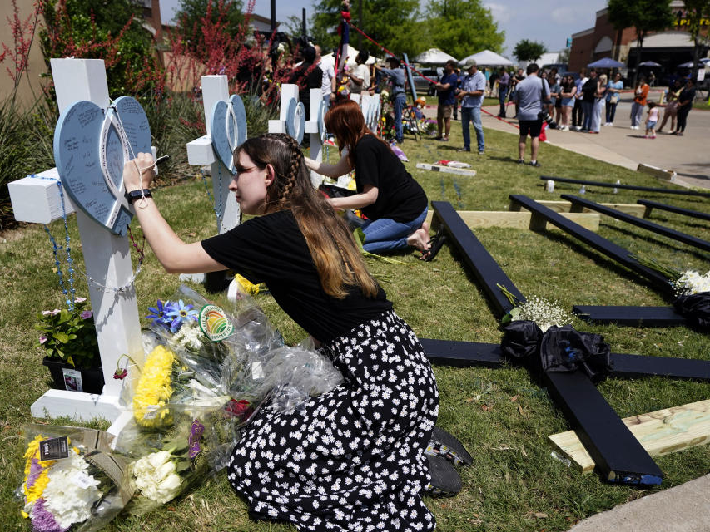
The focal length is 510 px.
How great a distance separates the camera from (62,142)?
6.18ft

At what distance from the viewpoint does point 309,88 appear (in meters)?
10.1

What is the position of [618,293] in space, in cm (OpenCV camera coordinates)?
(243, 26, 467)

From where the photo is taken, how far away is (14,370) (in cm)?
291

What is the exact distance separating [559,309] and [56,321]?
3127 millimetres

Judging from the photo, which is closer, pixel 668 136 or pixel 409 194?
pixel 409 194

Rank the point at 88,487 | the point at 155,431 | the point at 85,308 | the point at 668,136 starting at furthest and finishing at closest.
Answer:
1. the point at 668,136
2. the point at 85,308
3. the point at 155,431
4. the point at 88,487

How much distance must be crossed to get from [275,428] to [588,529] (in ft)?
4.51

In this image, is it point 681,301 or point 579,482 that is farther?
point 681,301

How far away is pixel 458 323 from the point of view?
392cm

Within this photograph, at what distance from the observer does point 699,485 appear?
2.35 metres

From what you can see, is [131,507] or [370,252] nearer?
[131,507]

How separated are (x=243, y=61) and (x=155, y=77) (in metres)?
1.61

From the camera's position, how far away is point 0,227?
4.84m

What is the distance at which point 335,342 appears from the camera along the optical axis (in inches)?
88.4

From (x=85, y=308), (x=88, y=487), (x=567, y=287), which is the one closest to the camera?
(x=88, y=487)

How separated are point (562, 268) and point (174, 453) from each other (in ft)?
14.1

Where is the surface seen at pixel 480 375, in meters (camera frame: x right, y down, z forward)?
(0.79, 0.69, 3.17)

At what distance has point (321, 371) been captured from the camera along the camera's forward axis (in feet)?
7.63

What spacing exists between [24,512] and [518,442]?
2.22m

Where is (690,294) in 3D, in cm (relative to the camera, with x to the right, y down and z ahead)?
(271, 23, 406)

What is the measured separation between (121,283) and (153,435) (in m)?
0.71

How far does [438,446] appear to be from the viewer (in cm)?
244
